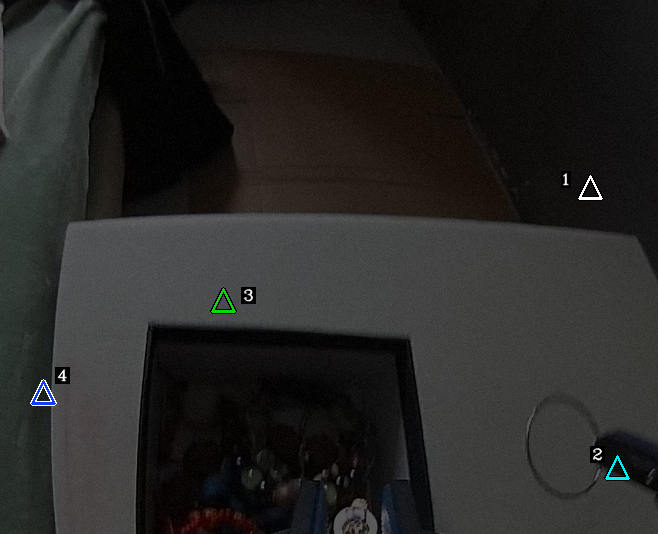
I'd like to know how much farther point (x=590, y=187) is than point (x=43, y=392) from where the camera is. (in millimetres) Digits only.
604
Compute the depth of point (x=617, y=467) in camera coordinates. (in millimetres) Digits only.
202
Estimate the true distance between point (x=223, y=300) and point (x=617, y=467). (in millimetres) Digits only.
223
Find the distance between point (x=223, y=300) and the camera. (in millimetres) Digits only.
245
